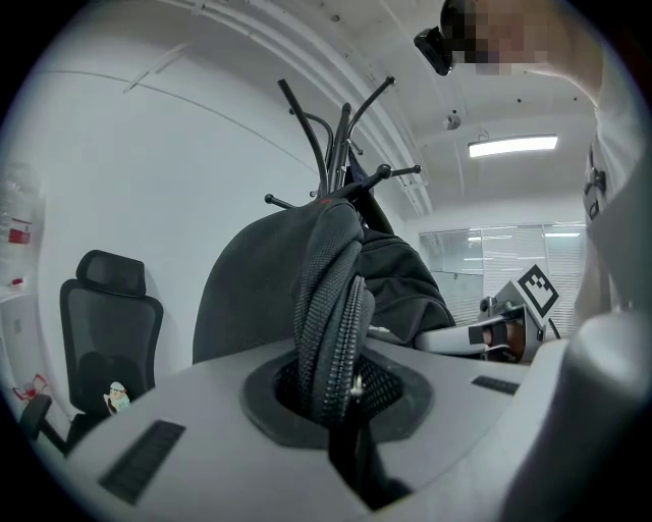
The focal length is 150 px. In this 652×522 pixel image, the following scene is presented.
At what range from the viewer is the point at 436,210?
2.38 meters

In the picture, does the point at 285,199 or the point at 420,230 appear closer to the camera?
the point at 285,199

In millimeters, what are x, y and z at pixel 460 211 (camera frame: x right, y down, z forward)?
(2270, -822, 2082)

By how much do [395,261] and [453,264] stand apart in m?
3.04

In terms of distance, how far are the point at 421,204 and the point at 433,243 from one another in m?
0.80

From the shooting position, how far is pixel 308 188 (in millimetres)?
1189

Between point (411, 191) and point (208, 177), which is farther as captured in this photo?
point (411, 191)

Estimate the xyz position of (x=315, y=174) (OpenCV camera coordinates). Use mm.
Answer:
(-112, -745, 1247)

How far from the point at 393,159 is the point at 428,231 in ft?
4.97

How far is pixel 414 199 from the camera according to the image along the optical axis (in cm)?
214.4

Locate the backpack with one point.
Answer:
(332, 306)

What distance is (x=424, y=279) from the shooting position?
16.6cm

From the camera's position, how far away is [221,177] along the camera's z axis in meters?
0.73

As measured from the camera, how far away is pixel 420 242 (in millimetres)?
2529

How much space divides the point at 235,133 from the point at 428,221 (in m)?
2.96

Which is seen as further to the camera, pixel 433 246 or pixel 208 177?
pixel 433 246

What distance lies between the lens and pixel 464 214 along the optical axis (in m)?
2.04

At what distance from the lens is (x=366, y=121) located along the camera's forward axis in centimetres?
114.2
